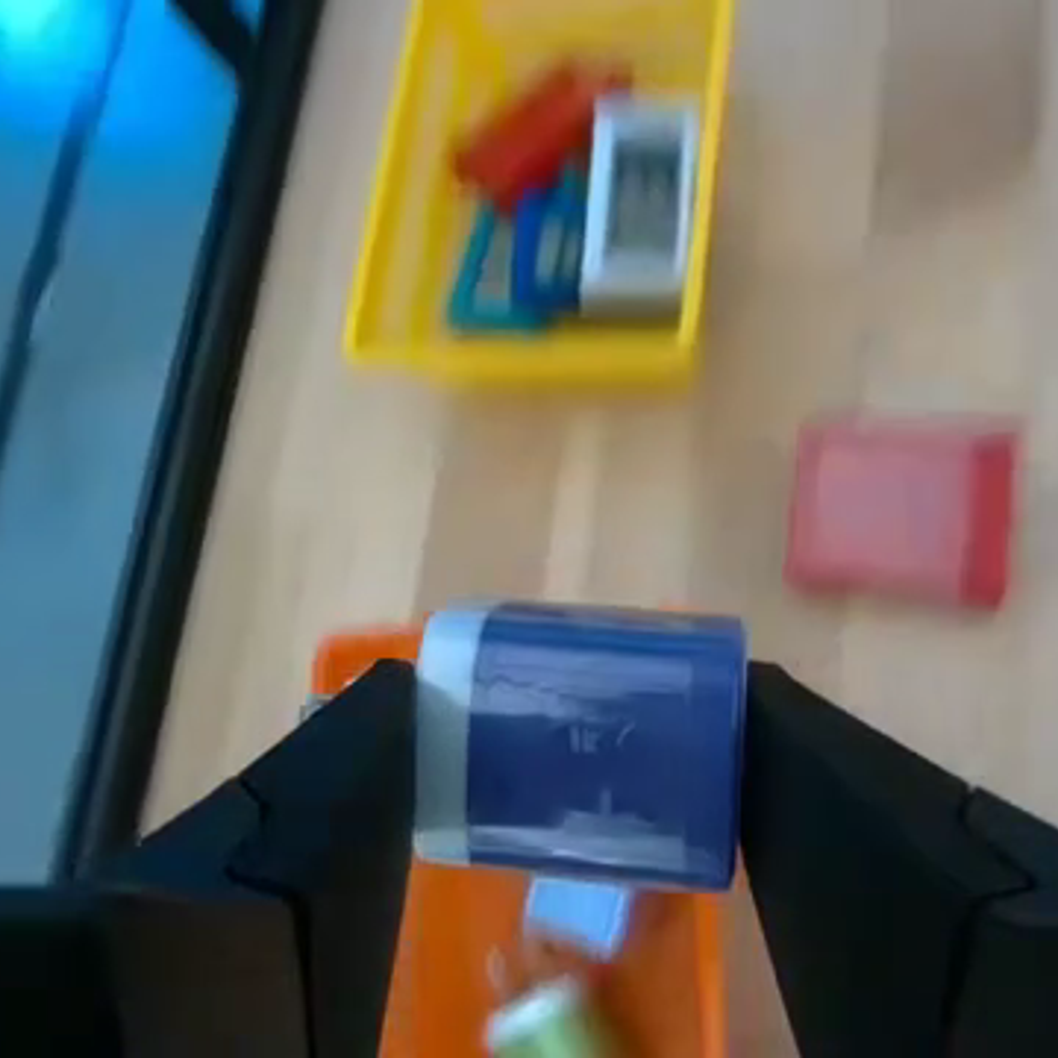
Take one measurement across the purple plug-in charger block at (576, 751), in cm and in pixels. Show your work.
Physical span ≈ 2.8 cm
Endpoints: (570, 873), (585, 608)
Span in pixels = √((585 - 570)² + (873 - 608)²) = 265 px
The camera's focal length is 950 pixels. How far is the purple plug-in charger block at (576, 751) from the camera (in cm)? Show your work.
Distance from the camera = focal length × physical span / span in pixels = 950 × 2.8 / 265 = 10.0 cm
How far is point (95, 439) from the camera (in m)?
1.642
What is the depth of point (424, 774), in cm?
10.2
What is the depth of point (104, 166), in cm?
184.1
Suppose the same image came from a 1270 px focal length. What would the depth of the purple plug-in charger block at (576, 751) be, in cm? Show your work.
Distance from the camera = focal length × physical span / span in pixels = 1270 × 2.8 / 265 = 13.4 cm
